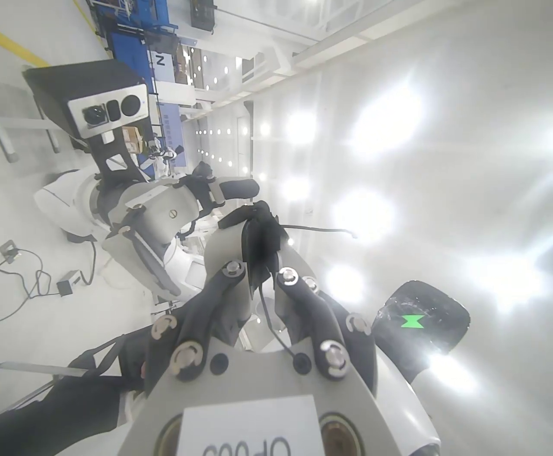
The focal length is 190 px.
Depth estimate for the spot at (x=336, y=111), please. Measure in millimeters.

4036 mm

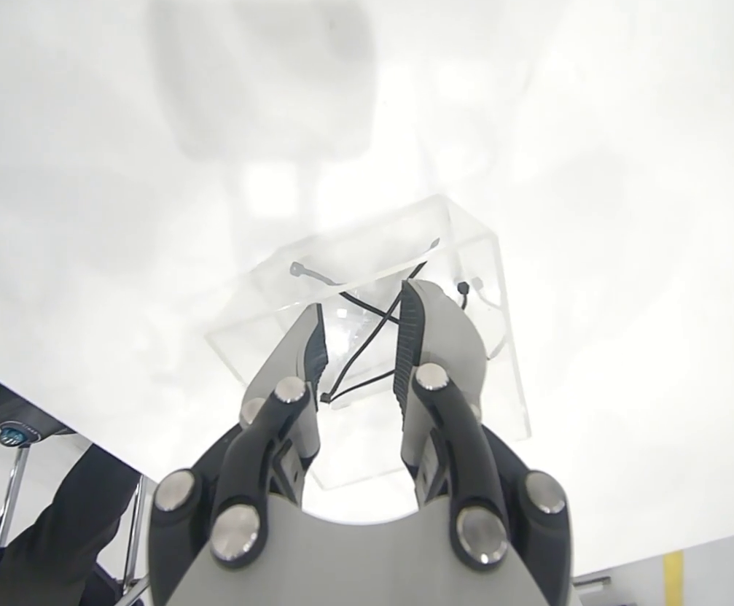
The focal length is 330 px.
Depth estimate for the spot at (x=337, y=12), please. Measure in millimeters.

95 mm

